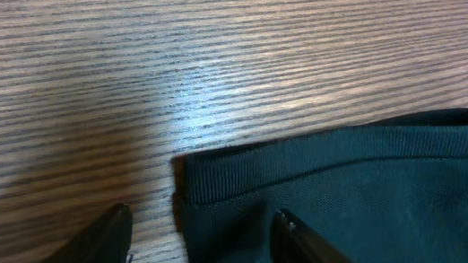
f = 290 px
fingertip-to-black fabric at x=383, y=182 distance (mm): 90
